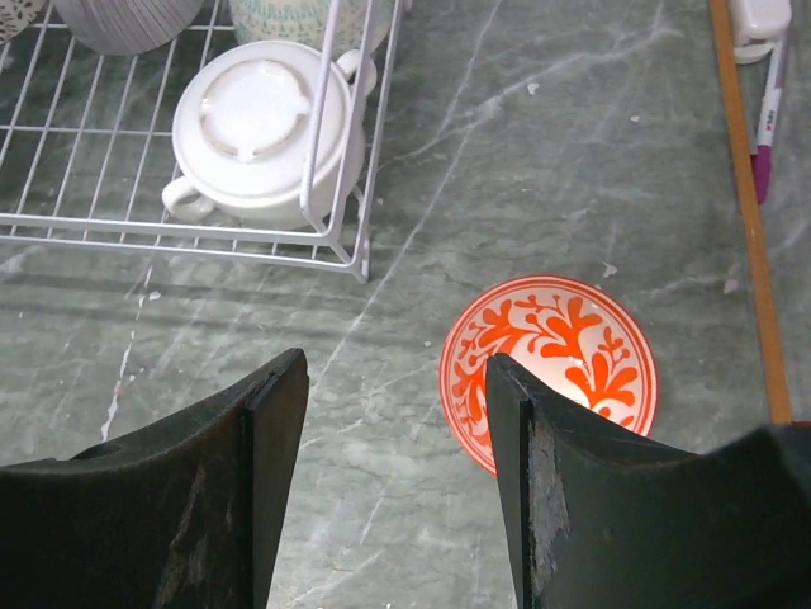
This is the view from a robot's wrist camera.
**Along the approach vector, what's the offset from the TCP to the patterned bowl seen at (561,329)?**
9.8 cm.

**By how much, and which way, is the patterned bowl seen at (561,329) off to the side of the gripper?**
Right: 9.2 cm.

